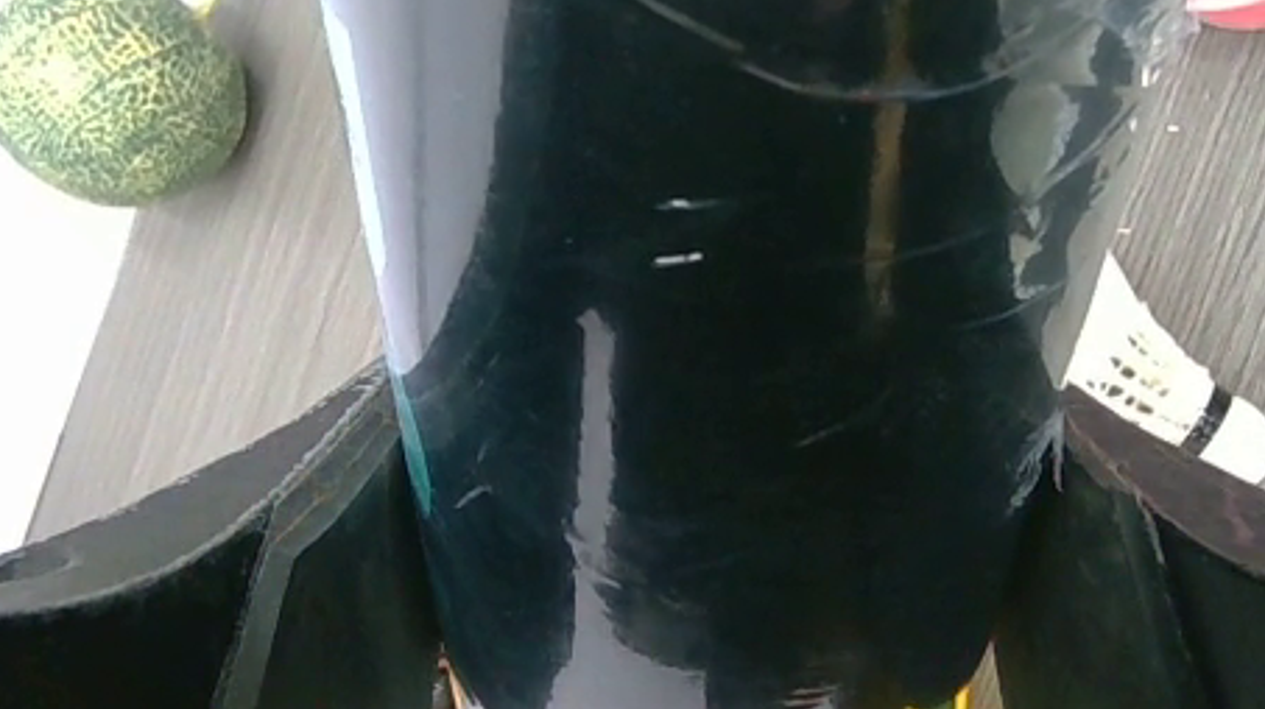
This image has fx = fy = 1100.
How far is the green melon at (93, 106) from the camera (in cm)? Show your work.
Real size: about 10.5 cm
Endpoints: (31, 169), (191, 9)
Size in the image = sqrt((191 - 31)^2 + (169 - 9)^2) = 226 px
Depth = focal length * real size / size in the image = 1100 * 10.5 / 226 = 51.1 cm
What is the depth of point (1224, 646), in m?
0.068
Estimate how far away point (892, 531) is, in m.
0.088
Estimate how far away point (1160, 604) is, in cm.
7.8
